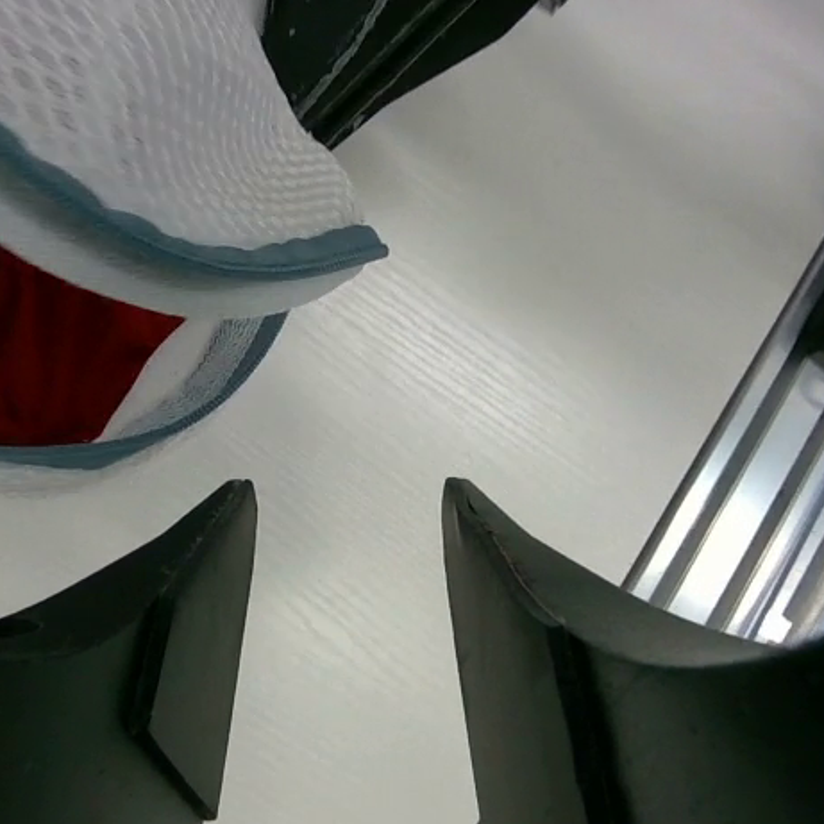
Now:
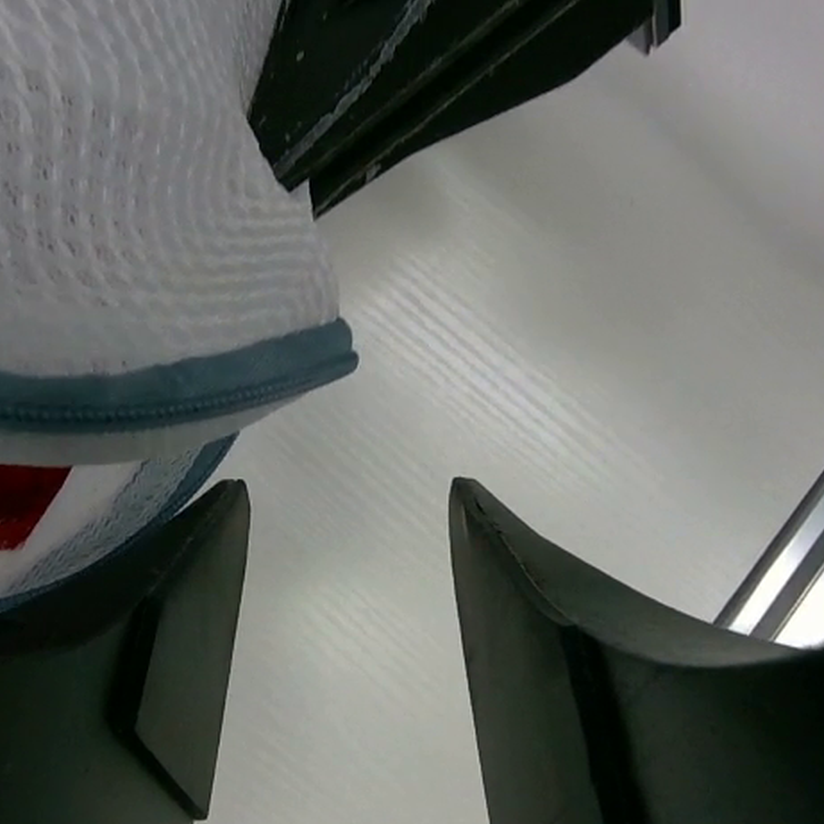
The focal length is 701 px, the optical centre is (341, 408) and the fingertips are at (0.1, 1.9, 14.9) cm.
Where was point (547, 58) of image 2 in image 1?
[481, 21]
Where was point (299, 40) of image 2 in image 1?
[289, 19]
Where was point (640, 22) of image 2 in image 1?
out of view
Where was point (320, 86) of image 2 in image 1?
[314, 54]
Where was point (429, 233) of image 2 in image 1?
[387, 199]
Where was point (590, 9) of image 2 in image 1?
out of view
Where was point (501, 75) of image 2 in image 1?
[449, 37]
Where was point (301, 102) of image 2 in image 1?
[299, 68]
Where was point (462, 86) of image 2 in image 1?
[422, 47]
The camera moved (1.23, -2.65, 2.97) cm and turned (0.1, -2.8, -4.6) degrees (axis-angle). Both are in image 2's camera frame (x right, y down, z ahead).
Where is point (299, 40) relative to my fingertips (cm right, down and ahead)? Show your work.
Same point in image 1: (289, 19)
Lens distortion: small
Without the rotation = (289, 19) rotated by (-0.1, 2.8, 4.6) degrees = (355, 20)
Disparity in x = 355 − 299 = 56 px
Pixels from centre = 355 − 341 = 14 px
Depth = (focal length × move right − pixels from centre × move ahead) / disparity = (701 × 1.23 − 14 × 2.97) / 56 = (862.23 − 41.58) / 56 = 820.65 / 56 = 14.7 cm
Right of the camera = (x − centre x) × depth / focal length = (299 − 341) × 14.7 / 701 = -0.9 cm
Down from the camera = (y − centre y) × depth / focal length = (40 − 408) × 14.7 / 701 = -7.7 cm
From the fingertips = (right, down, depth) − fingertips = (-0.9, -7.7, 14.7) − (0.1, 1.9, 14.9) = (-1.0, -9.6, -0.2) cm
Would closing now pinch that exact spot? no
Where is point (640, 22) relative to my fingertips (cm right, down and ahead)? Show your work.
Same point in image 1: out of view, so can't triangulate
Depth ≈ 14.3 cm
Right of the camera ≈ 6.2 cm
Down from the camera ≈ -8.0 cm
From the fingertips = (right, down, depth) − fingertips = (6.2, -8.0, 14.3) − (0.1, 1.9, 14.9) = (6.1, -9.9, -0.6) cm
Would closing now pinch that exact spot? no
